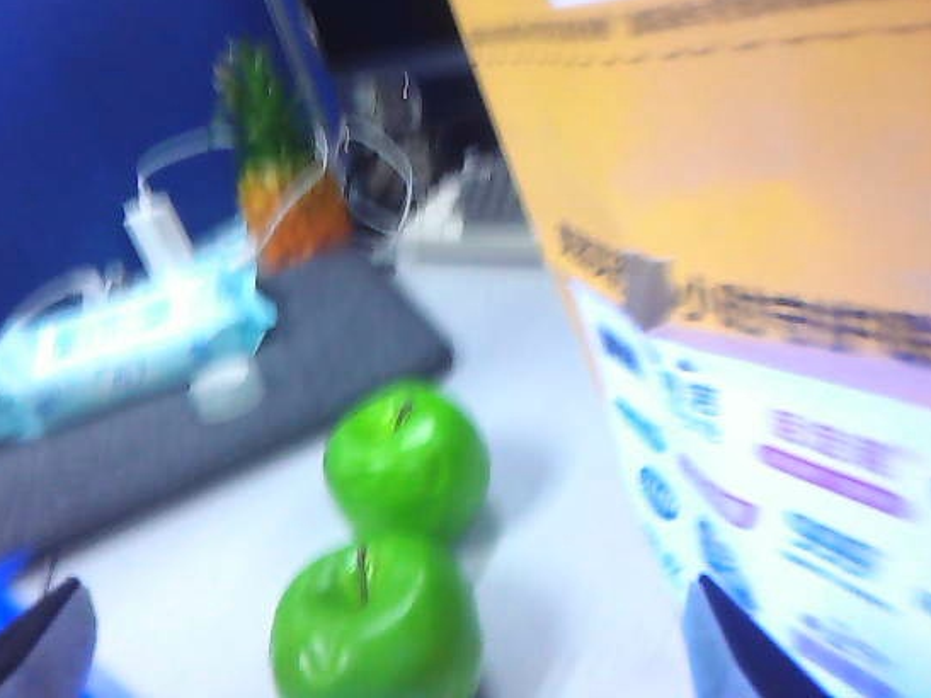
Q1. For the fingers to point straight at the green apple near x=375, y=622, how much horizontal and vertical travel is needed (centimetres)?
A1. left: 2.4 centimeters, down: 16.2 centimeters

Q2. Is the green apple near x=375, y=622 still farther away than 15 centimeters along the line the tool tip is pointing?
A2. no

